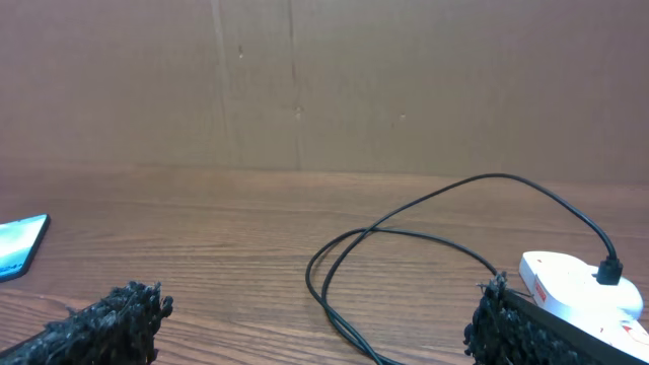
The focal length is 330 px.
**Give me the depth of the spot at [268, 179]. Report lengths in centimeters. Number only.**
62.6

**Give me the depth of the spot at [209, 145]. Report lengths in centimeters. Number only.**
68.2

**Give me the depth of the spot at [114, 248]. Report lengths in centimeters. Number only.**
44.2

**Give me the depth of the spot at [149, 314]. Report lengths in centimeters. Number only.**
8.9

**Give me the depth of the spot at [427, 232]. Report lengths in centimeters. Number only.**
44.5

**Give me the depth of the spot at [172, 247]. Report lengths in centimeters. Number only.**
43.9

